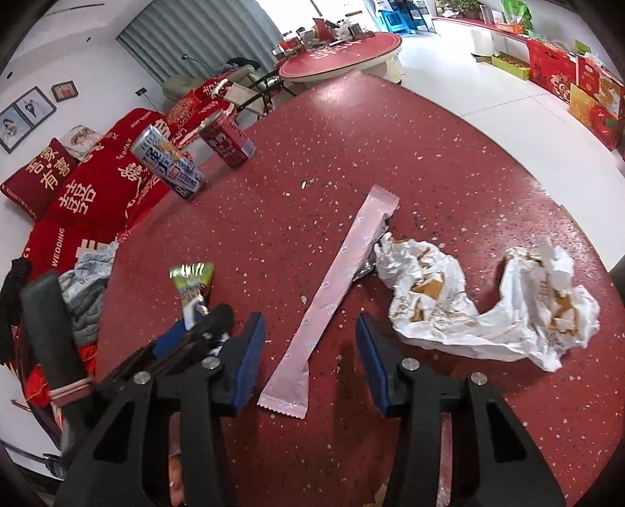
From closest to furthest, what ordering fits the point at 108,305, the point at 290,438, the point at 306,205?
the point at 290,438 < the point at 306,205 < the point at 108,305

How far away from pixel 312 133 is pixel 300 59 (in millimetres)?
1325

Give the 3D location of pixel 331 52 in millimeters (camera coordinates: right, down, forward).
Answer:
(122, -1079, 918)

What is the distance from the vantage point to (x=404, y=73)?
4.257 feet

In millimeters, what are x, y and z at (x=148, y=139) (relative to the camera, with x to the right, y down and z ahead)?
(-239, -177, 268)

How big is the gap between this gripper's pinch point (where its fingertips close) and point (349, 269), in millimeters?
40

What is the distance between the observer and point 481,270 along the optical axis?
122 millimetres

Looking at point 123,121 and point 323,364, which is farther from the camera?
point 123,121

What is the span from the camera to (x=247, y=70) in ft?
6.38

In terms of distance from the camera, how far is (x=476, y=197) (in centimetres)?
14.3

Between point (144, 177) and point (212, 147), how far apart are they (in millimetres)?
1397

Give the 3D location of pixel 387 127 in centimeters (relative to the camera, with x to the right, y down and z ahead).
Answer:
(8.5, -14.0, 22.2)

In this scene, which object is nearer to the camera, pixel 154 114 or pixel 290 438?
pixel 290 438

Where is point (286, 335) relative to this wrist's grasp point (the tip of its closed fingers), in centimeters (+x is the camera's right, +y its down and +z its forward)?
(-1.7, 1.9, 3.7)

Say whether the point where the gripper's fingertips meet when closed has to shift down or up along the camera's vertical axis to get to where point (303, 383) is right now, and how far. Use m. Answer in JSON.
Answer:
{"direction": "down", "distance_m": 0.041}

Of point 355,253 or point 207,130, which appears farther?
point 207,130

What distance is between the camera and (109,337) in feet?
1.08

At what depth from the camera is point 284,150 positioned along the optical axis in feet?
0.95

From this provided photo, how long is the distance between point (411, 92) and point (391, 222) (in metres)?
0.21

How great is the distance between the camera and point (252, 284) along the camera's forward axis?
20.5cm

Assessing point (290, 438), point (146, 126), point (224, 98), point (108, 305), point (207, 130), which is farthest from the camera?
point (146, 126)

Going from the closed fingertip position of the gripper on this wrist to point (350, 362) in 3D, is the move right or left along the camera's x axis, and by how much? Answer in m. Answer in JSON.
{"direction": "right", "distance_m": 0.024}

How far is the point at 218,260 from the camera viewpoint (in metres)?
0.25

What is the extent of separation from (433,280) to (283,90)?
1307mm

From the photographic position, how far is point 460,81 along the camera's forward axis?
999 millimetres

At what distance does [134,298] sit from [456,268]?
1.418ft

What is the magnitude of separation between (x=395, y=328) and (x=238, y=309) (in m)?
0.14
